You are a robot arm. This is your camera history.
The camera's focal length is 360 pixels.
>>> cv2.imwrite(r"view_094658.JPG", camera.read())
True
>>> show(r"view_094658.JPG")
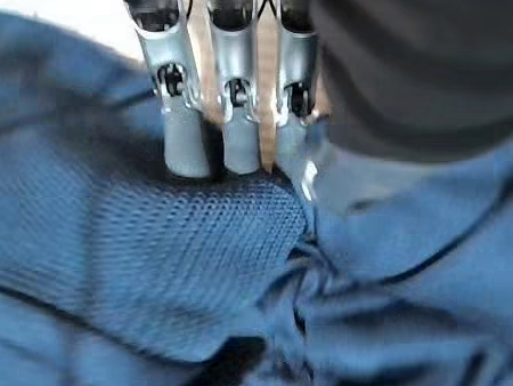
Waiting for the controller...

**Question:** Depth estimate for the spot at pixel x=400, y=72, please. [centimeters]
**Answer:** It's about 6.3 cm away.

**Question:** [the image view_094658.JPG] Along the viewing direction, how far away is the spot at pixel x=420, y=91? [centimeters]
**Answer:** About 6.5 cm.

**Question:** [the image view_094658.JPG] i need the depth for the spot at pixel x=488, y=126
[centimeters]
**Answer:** I'd say 7.5 cm.

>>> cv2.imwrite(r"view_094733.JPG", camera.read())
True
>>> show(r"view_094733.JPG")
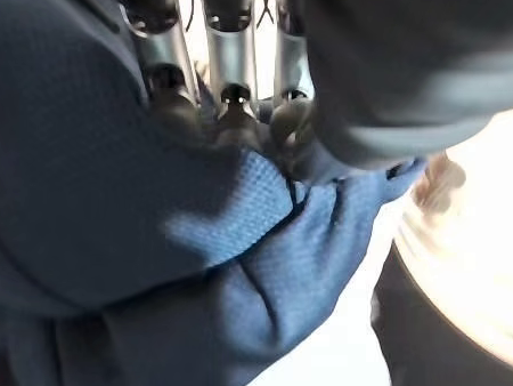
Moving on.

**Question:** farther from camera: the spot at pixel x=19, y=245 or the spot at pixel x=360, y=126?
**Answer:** Probably the spot at pixel x=19, y=245.

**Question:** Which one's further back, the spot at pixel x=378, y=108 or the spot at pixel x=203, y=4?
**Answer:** The spot at pixel x=203, y=4, it's more distant.

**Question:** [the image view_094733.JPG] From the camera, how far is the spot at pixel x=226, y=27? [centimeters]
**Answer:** The depth is 9.7 cm.

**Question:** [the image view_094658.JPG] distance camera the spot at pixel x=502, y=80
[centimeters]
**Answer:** I'd say 6.2 cm.

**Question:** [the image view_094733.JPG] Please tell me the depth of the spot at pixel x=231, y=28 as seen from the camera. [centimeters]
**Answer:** 9.8 cm, roughly.

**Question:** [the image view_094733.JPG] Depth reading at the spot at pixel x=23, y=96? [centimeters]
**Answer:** Depth: 9.0 cm.

